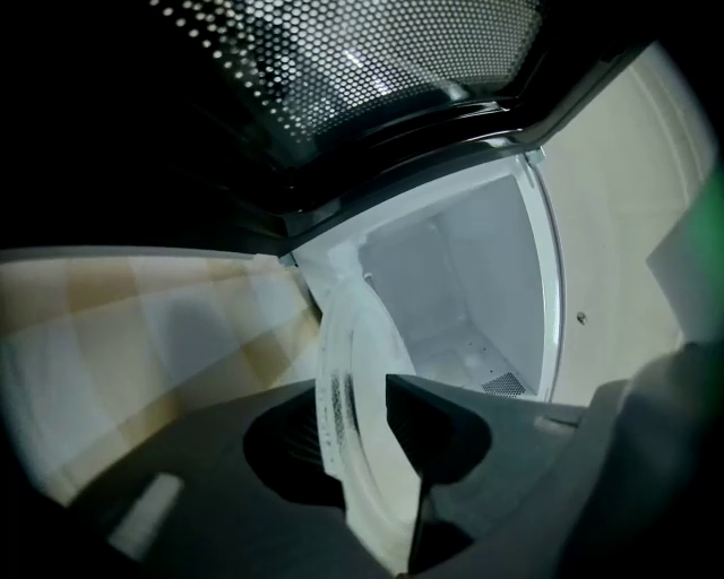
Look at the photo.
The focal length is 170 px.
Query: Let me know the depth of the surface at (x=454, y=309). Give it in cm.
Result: 38.7 centimetres
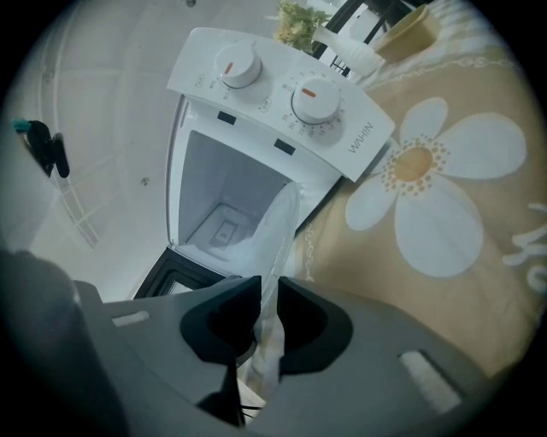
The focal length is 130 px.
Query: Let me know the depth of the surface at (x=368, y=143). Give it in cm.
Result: 9.8 centimetres
